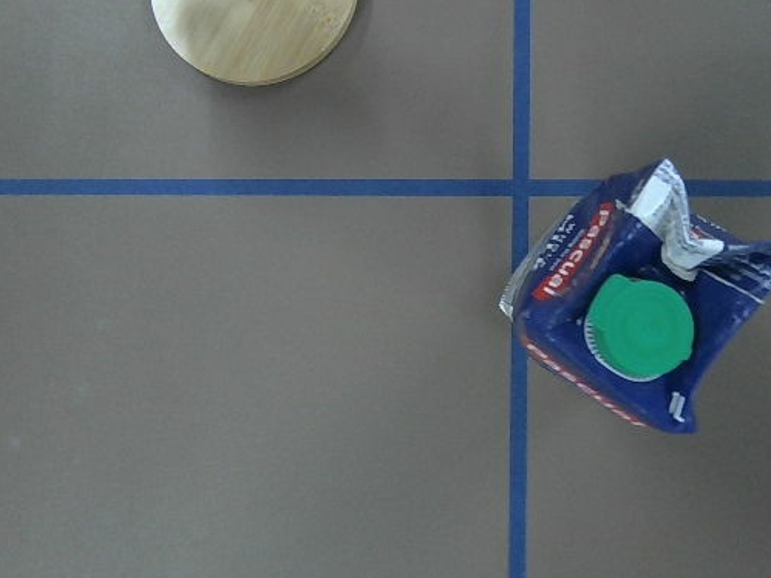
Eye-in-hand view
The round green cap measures 36 millimeters across.
